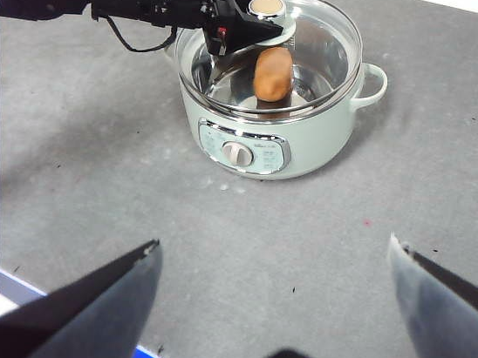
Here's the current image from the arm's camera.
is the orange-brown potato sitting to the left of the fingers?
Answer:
yes
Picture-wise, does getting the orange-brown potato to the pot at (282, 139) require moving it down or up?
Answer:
down
